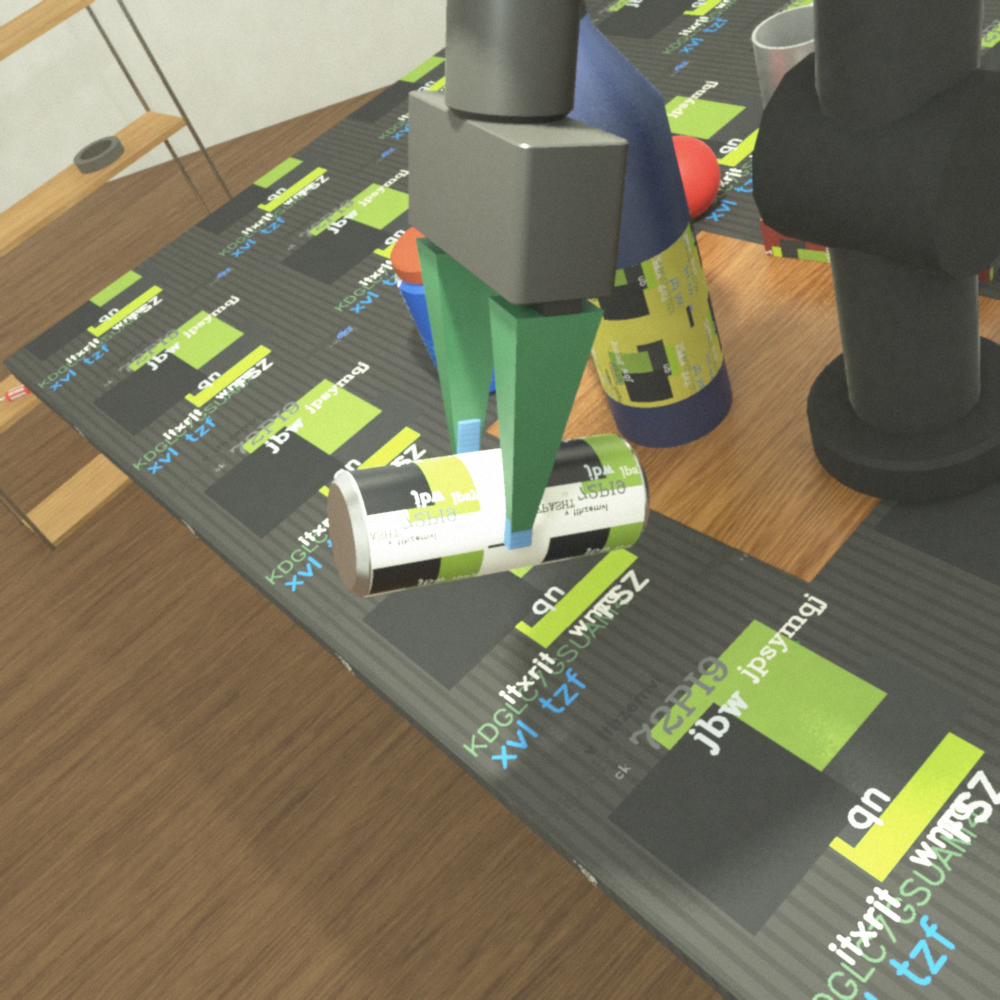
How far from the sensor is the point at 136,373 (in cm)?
109.8

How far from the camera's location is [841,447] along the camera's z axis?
67.7cm

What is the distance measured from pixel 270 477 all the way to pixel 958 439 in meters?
0.53

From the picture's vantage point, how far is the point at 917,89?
1.696 ft

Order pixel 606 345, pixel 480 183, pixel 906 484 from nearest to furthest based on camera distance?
pixel 480 183, pixel 906 484, pixel 606 345

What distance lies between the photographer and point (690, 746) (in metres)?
0.61

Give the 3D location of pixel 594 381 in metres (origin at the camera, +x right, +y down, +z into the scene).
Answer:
(0.074, -0.093, 0.854)

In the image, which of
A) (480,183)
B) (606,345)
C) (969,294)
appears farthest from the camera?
(606,345)

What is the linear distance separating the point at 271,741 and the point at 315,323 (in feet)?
3.41

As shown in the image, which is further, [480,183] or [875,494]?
[875,494]

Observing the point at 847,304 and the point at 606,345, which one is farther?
the point at 606,345

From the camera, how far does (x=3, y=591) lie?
2433 millimetres

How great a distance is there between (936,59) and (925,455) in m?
0.23

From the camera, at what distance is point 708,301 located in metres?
0.73

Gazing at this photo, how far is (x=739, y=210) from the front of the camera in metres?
0.95

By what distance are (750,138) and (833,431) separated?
45.3cm

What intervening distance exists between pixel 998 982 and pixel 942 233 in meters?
0.35

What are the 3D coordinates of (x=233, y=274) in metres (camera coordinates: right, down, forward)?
(-0.288, -0.243, 1.178)

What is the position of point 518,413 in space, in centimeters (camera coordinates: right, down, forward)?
(0.7, -3.2, 40.5)

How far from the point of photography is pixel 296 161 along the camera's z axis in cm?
132.9

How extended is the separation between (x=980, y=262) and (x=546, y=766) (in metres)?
0.36

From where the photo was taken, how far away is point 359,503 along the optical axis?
1.420 feet

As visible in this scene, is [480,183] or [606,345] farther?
[606,345]
